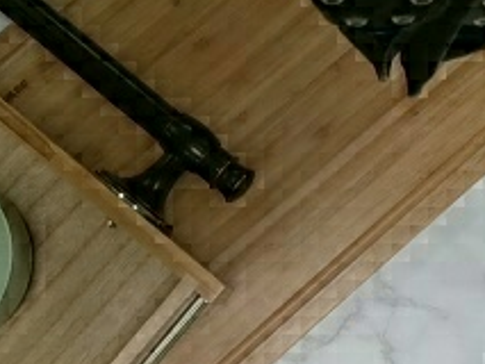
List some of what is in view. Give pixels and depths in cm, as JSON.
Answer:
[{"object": "cutting board", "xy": [365, 162], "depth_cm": 48.0}, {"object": "handle", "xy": [80, 60], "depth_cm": 42.4}]

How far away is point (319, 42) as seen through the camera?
19.45 inches

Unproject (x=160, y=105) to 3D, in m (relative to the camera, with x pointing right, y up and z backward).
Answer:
(-0.048, 0.045, -0.417)

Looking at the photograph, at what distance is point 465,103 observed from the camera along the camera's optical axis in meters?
0.483

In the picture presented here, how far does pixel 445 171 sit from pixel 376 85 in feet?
0.250

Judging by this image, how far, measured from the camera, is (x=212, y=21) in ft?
1.636

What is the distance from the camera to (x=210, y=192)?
48.1cm

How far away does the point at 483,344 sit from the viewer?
47.4 centimetres

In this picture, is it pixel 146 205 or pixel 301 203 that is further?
pixel 301 203

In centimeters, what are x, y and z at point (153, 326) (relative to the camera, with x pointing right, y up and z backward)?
(-4.7, -7.7, -37.4)

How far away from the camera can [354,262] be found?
1.541 feet

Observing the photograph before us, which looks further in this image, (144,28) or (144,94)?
(144,28)

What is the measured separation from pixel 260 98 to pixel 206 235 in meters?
0.102

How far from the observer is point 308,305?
18.36 inches

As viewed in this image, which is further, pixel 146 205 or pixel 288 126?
pixel 288 126

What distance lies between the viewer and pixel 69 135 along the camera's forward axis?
19.35 inches

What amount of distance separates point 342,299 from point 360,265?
2.6cm

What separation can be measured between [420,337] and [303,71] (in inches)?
7.92
